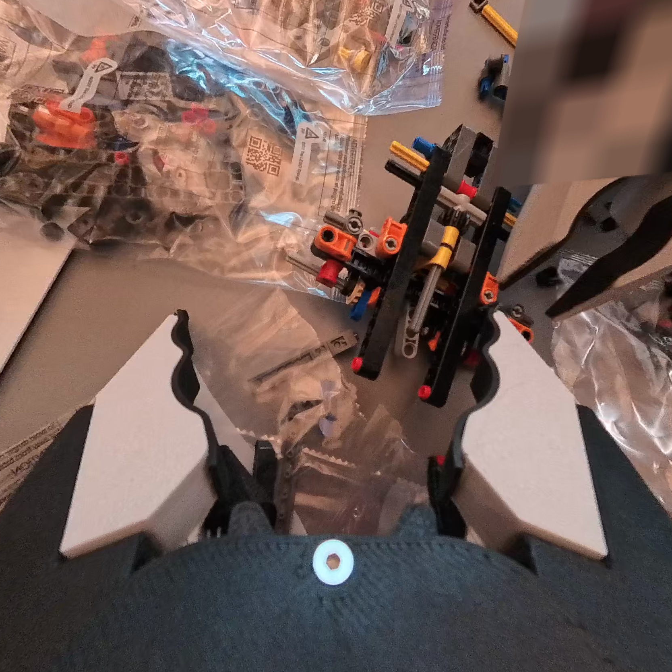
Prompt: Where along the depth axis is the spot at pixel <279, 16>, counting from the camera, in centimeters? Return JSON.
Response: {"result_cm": 17.3}

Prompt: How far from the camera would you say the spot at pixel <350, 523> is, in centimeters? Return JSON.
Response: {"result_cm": 14.1}

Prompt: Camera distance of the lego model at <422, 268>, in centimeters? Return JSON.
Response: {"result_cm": 13.5}

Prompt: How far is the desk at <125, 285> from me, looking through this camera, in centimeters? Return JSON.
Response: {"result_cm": 15.0}

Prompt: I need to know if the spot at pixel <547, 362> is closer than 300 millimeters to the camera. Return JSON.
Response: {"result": true}

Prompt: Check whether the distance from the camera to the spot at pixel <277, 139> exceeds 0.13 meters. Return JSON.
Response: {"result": true}

